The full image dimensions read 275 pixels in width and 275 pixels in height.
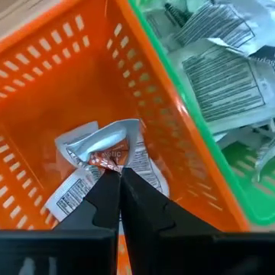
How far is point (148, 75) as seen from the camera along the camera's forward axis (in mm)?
127

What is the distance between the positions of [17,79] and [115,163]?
0.084 metres

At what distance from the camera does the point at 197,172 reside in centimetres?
14.5

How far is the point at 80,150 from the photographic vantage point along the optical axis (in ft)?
0.348

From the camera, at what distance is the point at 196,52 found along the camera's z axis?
149mm

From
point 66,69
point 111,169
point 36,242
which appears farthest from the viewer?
point 66,69

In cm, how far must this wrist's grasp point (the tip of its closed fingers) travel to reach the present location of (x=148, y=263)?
4.6

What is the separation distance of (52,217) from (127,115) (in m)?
0.087

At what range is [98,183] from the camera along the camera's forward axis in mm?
86

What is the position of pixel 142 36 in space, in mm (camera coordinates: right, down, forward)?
(2, -46, 114)

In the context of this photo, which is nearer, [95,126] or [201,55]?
[201,55]

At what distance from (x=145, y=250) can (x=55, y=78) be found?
12.9cm

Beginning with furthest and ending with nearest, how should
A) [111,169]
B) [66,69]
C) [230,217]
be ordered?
[66,69]
[230,217]
[111,169]

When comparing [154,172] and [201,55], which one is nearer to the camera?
[201,55]

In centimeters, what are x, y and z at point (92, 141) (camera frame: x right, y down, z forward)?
(-2.0, 0.2, 10.6)

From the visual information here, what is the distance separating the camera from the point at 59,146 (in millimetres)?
162

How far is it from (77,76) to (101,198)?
114mm

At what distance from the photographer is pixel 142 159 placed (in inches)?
6.59

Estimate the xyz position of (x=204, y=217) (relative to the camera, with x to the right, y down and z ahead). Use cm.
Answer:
(4.1, 5.0, 16.3)

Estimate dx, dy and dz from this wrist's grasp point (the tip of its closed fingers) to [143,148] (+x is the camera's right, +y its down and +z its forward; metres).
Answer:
(0.010, -0.013, 0.060)

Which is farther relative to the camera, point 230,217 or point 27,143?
point 27,143

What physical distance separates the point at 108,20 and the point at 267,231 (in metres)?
0.191

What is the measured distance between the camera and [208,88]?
15.3cm

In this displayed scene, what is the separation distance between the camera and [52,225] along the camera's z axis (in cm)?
15.7

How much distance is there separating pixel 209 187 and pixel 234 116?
43mm

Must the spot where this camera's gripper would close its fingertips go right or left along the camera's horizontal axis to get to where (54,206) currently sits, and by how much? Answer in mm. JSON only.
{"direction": "left", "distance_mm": 48}

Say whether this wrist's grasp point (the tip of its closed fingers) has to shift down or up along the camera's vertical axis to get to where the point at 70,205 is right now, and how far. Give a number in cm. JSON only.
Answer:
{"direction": "down", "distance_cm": 2.6}
